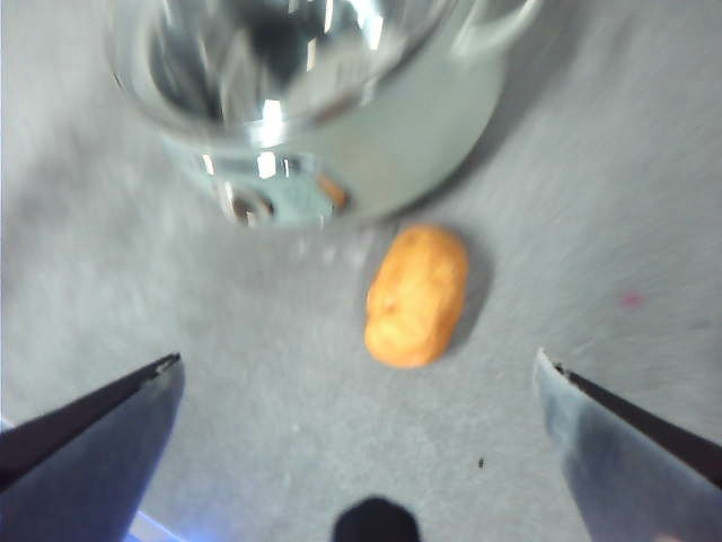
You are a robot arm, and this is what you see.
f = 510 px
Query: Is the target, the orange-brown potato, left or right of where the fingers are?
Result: right
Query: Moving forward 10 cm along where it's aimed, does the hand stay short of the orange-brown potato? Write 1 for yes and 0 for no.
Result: 1
